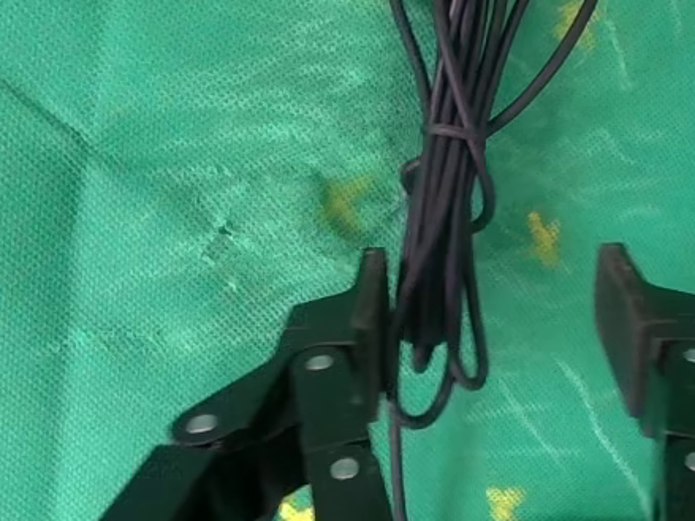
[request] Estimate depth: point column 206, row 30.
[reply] 15.0 centimetres.
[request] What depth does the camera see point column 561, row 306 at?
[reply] 17.4 centimetres.
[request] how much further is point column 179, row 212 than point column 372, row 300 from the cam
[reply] 2.3 centimetres.
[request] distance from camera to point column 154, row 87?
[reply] 15.1 centimetres.
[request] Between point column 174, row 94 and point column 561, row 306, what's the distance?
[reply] 10.5 centimetres.
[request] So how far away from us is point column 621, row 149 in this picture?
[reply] 17.0 centimetres.
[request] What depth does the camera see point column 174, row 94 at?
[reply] 15.2 centimetres.
